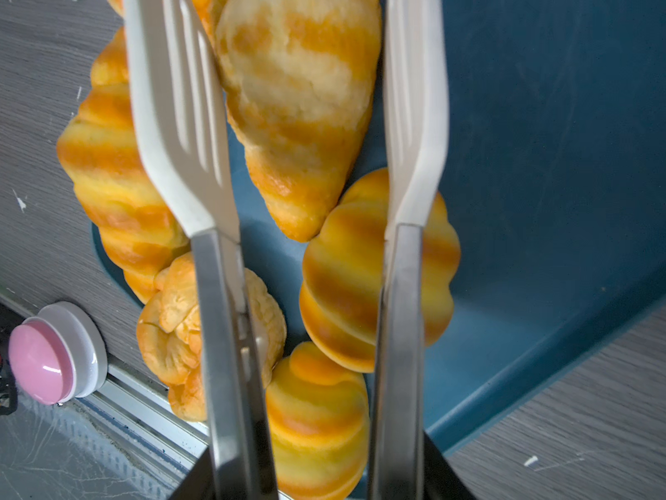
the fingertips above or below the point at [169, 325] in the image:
below
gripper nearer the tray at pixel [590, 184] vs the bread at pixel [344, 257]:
bread
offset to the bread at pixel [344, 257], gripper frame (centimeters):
right 1, up 4, forward 3
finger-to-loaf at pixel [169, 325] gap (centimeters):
10
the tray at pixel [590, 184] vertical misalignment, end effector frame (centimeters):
up 6
